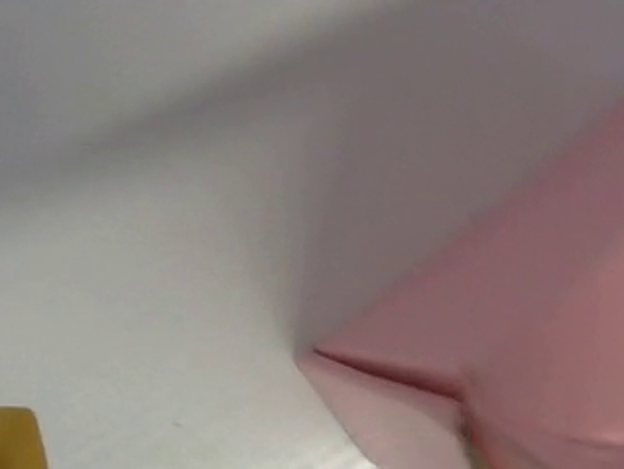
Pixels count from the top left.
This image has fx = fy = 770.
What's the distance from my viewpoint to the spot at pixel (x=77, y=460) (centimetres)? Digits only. 20
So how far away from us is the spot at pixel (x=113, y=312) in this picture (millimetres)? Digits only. 205
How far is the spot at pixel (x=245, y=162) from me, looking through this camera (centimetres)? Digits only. 22
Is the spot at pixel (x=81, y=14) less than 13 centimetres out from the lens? No
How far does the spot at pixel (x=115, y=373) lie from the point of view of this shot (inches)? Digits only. 8
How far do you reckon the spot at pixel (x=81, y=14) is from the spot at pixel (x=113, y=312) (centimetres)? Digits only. 8
